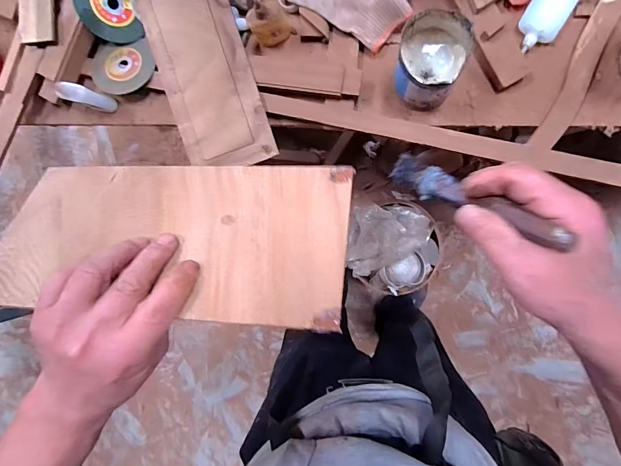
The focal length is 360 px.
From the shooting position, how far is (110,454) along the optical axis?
1451mm

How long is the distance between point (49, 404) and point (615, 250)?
1.397 meters

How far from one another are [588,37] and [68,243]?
2.109 ft

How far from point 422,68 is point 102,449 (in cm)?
172.1

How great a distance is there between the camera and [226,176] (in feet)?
1.052

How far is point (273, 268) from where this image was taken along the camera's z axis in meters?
0.264

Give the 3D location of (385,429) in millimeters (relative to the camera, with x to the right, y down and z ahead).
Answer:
(72, 186, 336)

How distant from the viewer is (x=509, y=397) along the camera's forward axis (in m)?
1.196

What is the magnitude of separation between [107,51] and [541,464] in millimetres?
815

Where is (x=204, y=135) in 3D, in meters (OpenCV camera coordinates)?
(-0.157, -0.146, 0.541)

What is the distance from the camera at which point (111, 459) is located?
1.460m

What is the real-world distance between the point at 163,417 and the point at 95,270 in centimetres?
139.3

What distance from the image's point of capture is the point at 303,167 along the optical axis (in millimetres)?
312

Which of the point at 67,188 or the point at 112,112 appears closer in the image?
the point at 67,188

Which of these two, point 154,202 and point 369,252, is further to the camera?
point 369,252

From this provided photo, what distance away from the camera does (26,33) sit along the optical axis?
0.553m

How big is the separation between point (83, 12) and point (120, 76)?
95 millimetres

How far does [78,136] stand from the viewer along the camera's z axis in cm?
136.8

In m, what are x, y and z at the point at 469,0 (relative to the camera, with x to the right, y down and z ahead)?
(0.212, -0.310, 0.467)

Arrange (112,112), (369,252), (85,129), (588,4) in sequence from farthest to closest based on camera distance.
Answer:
(85,129)
(369,252)
(112,112)
(588,4)

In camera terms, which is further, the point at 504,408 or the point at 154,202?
the point at 504,408

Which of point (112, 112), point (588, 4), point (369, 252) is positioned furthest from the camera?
point (369, 252)

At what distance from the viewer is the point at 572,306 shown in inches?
8.28
